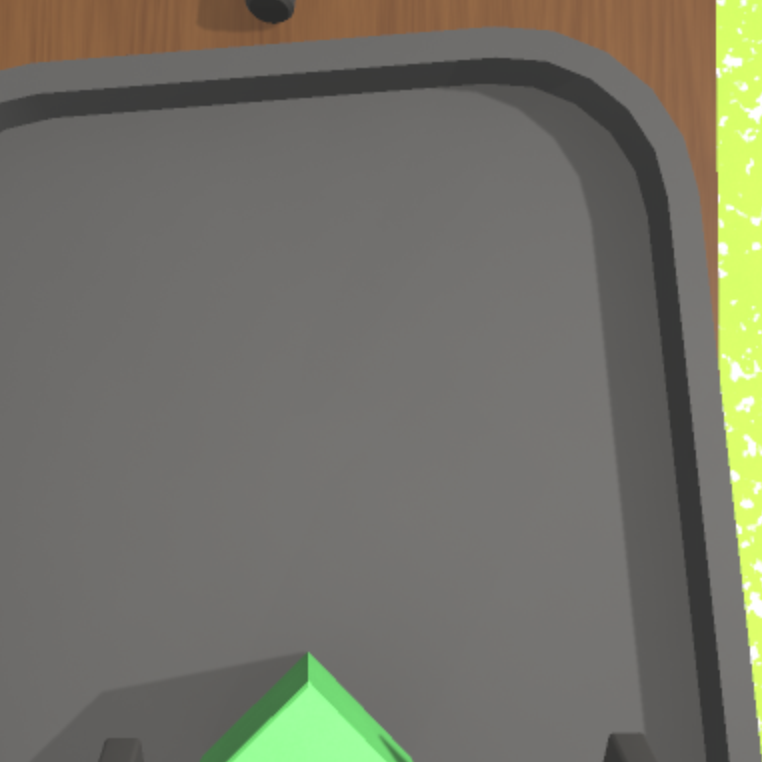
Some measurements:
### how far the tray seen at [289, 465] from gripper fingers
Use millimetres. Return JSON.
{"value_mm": 68}

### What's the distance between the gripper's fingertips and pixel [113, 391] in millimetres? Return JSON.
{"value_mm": 98}

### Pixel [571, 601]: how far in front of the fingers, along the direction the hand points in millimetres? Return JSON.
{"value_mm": 45}

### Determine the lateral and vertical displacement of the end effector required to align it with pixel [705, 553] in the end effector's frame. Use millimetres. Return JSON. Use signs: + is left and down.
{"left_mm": -74, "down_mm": -15}

